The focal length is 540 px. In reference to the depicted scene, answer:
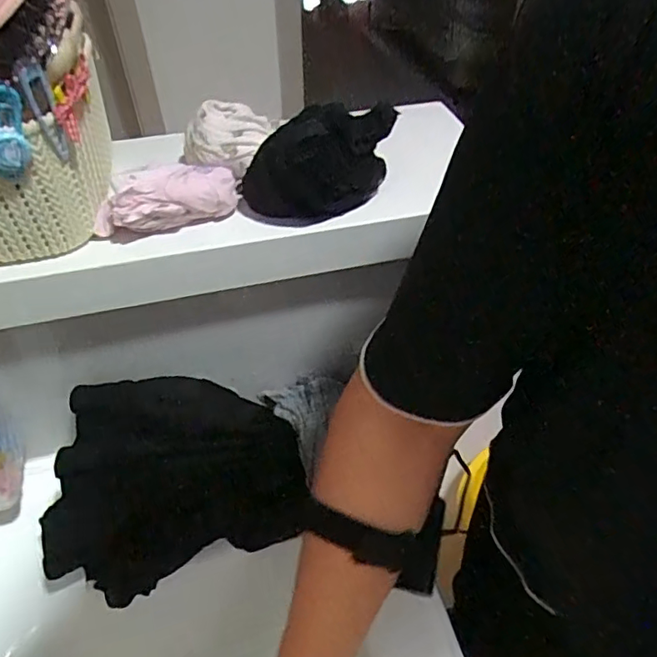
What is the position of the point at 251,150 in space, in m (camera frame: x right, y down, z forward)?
(-0.061, -0.140, 0.424)

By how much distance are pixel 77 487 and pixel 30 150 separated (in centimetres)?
27.2

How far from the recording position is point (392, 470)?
1.172 feet

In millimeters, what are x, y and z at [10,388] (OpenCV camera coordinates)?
(-277, 53, 469)

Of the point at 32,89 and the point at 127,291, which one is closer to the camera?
the point at 32,89

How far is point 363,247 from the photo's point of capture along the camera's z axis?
438 millimetres

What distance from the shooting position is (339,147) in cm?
41.8

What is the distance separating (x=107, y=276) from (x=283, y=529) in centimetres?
27.6

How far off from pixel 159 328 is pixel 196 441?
4.26 inches

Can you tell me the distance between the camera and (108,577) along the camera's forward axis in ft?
1.502

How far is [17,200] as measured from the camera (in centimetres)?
34.6

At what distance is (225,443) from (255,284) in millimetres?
156

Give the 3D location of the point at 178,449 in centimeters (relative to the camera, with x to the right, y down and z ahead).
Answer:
(-13.4, 10.8, 47.9)

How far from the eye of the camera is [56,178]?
0.350m

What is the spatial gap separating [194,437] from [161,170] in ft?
0.763

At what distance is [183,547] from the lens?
0.474 metres

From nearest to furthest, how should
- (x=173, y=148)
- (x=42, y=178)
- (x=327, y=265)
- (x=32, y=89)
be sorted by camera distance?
1. (x=32, y=89)
2. (x=42, y=178)
3. (x=327, y=265)
4. (x=173, y=148)

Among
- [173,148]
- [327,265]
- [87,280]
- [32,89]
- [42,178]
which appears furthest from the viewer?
[173,148]

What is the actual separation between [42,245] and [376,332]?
0.242 meters

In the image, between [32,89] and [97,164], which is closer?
[32,89]

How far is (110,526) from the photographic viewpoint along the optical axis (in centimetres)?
45.7

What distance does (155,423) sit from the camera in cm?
47.4

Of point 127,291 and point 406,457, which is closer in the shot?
point 406,457
